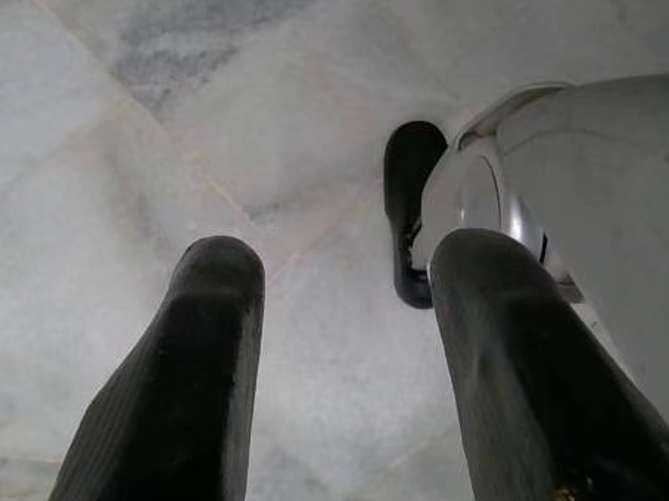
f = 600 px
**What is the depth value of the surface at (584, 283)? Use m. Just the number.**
0.173

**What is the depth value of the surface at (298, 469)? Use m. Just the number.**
0.657

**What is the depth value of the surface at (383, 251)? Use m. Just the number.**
0.627

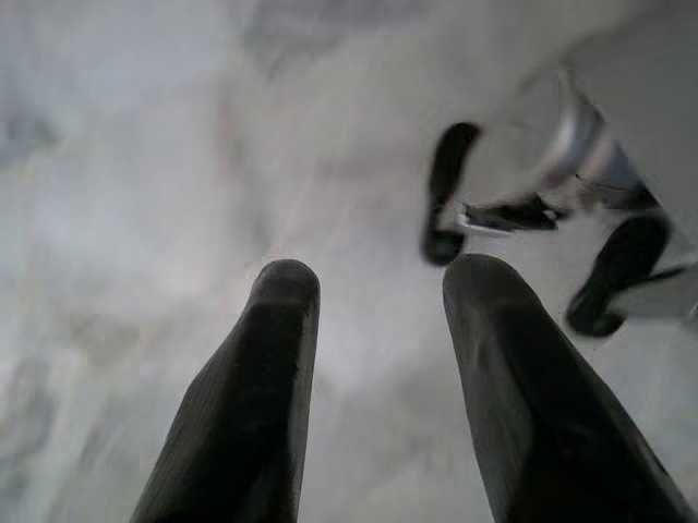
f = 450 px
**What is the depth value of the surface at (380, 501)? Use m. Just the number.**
0.660

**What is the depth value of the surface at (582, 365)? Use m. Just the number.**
0.067

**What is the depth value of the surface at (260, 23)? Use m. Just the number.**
0.575

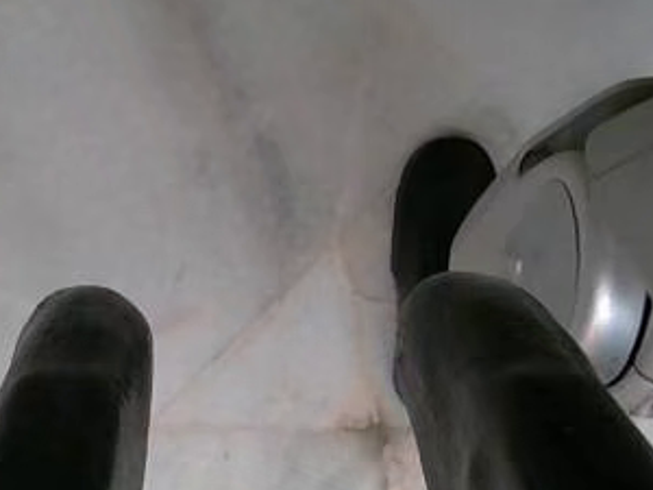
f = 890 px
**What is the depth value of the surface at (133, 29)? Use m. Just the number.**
0.600

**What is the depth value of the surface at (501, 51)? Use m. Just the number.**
0.609

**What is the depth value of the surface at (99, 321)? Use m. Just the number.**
0.090

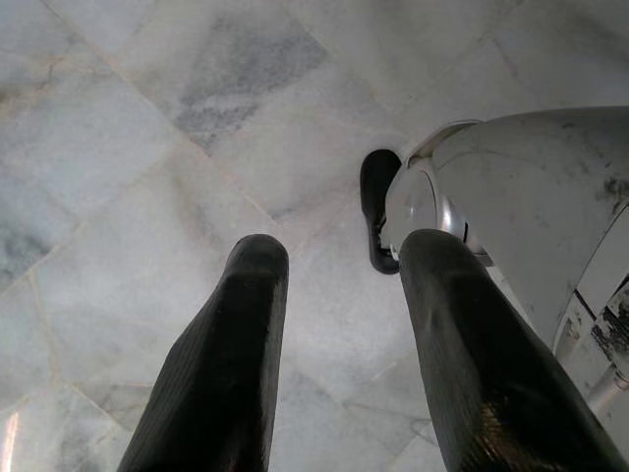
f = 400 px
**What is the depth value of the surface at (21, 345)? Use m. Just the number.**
0.658

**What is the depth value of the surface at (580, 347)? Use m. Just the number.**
0.121

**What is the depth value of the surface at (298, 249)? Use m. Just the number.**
0.628

